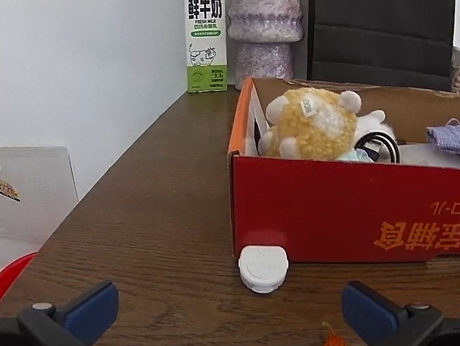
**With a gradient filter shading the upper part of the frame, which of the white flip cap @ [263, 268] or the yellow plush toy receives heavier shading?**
the yellow plush toy

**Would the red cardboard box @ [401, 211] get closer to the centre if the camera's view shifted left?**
no

